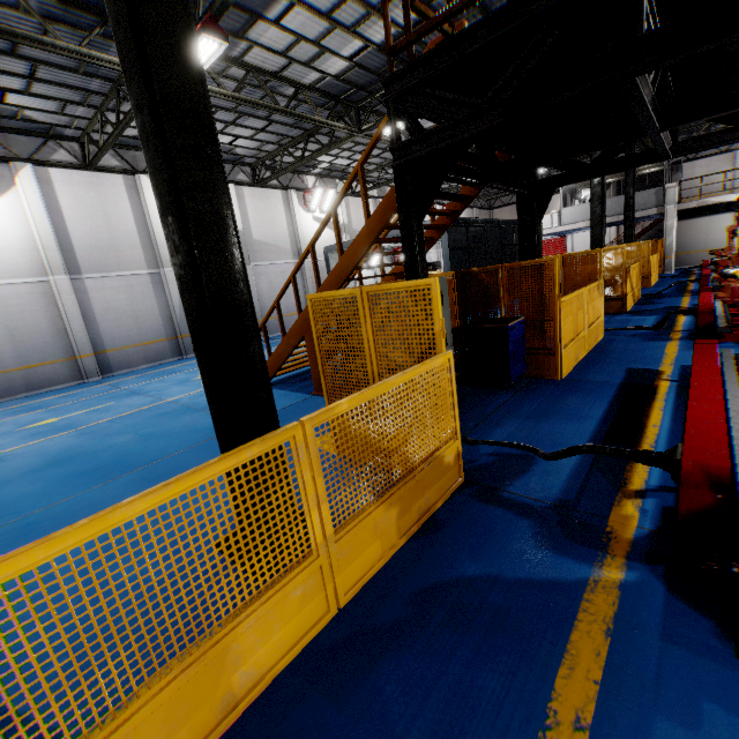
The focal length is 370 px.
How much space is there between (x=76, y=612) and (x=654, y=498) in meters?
5.15

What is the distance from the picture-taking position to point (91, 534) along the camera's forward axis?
156 centimetres

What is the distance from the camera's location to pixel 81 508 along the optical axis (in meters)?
4.78

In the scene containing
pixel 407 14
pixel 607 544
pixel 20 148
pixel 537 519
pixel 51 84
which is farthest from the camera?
pixel 20 148

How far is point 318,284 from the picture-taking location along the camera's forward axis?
743 centimetres

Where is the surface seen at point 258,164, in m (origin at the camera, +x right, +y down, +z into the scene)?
(-5.87, -10.79, 19.45)

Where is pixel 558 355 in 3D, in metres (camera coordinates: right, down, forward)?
(3.52, -0.27, 6.88)

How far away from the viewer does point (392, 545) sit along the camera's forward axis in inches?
127

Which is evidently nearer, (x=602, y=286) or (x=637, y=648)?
(x=637, y=648)

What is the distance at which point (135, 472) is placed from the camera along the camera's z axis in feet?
18.4

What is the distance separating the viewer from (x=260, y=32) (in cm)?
1001

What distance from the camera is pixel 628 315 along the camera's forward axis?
12.1m

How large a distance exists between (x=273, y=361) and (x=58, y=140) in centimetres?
1328

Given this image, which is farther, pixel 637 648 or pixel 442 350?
pixel 442 350

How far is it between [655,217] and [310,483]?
35.3 meters

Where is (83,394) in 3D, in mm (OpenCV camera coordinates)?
(-9553, 830, 12352)

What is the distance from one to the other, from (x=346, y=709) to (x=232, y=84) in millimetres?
15845

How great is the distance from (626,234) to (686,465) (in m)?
22.0

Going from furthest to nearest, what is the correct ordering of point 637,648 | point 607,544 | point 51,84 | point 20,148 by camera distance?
point 20,148 → point 51,84 → point 607,544 → point 637,648

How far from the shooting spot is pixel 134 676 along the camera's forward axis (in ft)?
8.07

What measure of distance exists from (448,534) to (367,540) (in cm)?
83

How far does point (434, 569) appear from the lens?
2971 millimetres

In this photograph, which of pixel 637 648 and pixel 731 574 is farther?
pixel 731 574
